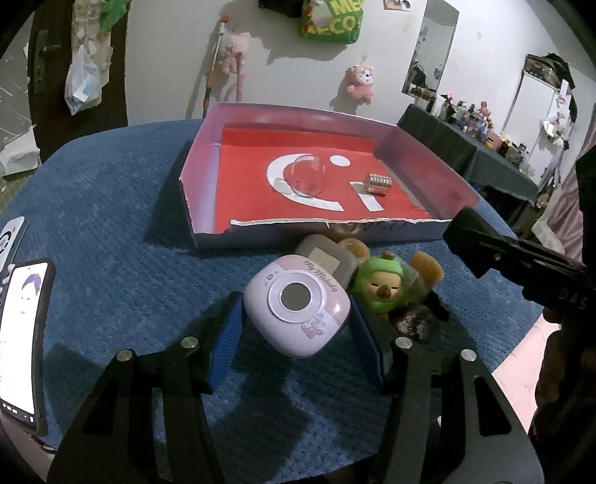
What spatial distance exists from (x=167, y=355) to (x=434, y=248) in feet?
0.890

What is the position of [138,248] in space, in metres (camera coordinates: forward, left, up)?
(0.166, 0.137, -0.006)

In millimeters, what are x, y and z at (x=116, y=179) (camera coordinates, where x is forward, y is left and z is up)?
(223, 234, 79)

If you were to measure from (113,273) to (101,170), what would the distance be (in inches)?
8.12

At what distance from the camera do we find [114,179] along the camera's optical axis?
0.222 meters

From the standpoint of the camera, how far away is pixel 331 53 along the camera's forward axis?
3.220ft

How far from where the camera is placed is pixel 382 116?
131.8cm

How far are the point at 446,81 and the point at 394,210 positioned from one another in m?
1.685

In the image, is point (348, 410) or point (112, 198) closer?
point (348, 410)

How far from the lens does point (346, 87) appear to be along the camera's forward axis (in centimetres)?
115.7

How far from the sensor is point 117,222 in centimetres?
17.8

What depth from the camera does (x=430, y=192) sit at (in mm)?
299

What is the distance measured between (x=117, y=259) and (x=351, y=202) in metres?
0.252

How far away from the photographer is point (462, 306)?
18.5 cm

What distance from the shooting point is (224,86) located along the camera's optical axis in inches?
40.98

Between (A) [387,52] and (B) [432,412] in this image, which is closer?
(B) [432,412]
